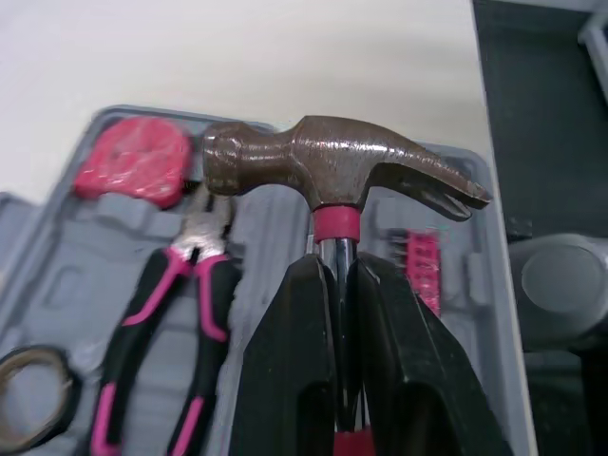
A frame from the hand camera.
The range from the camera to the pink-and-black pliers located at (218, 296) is 182 mm.
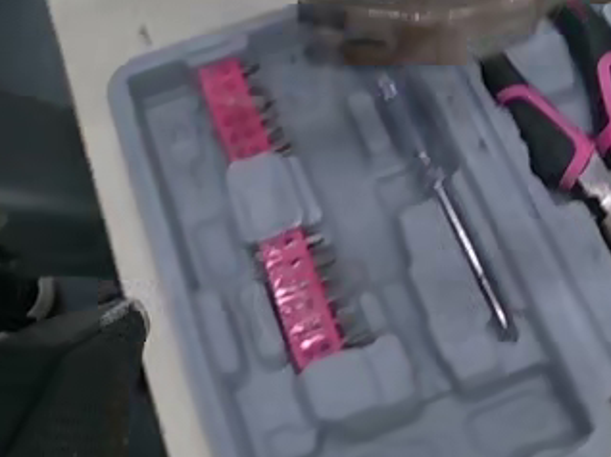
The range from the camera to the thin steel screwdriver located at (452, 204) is 262 mm.
